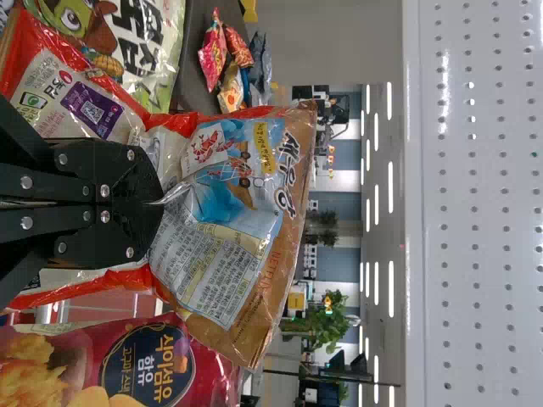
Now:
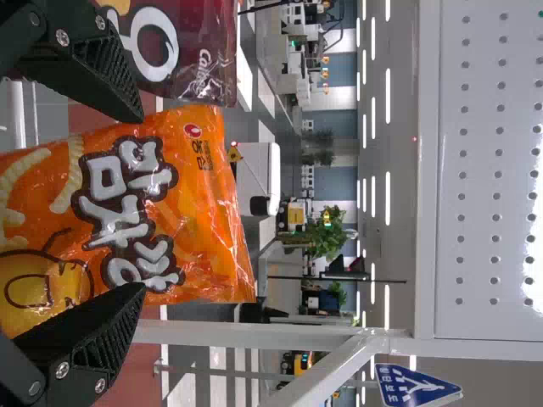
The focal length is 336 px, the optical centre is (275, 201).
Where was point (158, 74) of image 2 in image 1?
out of view
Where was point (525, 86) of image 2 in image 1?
out of view
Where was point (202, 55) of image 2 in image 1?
out of view
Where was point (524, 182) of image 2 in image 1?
out of view
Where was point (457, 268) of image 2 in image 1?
out of view
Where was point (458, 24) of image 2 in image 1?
out of view
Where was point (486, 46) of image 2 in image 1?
out of view
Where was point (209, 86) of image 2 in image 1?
out of view
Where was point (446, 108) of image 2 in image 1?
out of view
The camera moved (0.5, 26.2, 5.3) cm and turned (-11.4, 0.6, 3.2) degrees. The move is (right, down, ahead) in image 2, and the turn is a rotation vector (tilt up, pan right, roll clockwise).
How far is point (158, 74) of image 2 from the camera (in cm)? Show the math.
In image 1: out of view, so can't triangulate
Depth by eye ≈ 24.9 cm
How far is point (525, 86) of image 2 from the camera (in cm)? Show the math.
In image 1: out of view, so can't triangulate
Depth by eye ≈ 23.7 cm
